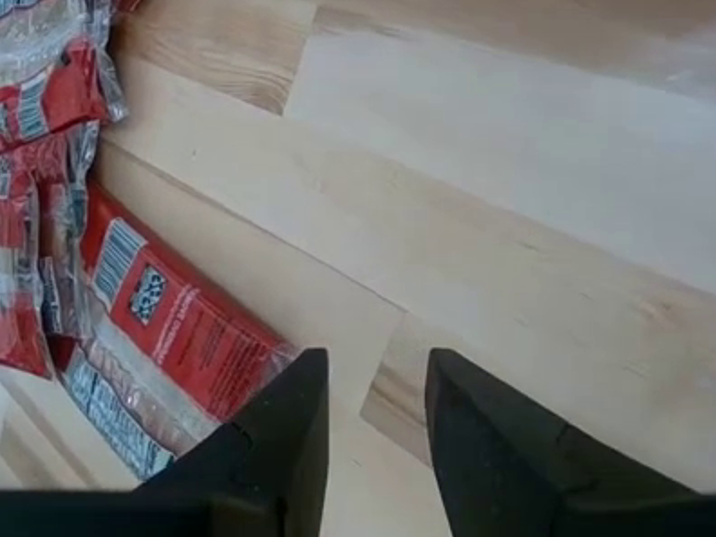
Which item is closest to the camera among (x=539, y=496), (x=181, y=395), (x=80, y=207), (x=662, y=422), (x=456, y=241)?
(x=539, y=496)

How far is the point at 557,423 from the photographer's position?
7.7cm

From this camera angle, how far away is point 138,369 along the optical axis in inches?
10.11

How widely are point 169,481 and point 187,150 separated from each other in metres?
0.226

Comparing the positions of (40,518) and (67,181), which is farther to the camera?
(67,181)

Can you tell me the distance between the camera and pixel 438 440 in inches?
3.81

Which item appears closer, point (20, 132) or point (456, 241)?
point (456, 241)

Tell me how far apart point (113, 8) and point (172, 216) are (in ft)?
0.354

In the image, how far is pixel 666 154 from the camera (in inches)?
6.29

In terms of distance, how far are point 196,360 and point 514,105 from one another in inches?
6.00

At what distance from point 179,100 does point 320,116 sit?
83 millimetres

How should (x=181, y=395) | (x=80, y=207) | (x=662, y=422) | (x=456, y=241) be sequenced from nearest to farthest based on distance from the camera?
(x=662, y=422) → (x=456, y=241) → (x=181, y=395) → (x=80, y=207)

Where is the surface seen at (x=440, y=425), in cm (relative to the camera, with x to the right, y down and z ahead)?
(1.3, 2.5, 9.5)

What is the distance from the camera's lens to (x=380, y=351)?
0.685 ft

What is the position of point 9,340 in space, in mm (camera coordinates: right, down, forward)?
(-180, 37, 294)

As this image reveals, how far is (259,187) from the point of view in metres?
0.240

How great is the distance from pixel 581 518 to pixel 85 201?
280 mm

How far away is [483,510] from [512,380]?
0.109 meters

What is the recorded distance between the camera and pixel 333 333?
0.721 ft

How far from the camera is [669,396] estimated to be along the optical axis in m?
0.159

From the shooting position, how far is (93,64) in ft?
0.924

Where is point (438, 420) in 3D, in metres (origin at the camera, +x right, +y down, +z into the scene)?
(0.013, 0.025, 0.096)

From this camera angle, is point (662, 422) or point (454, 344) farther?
point (454, 344)
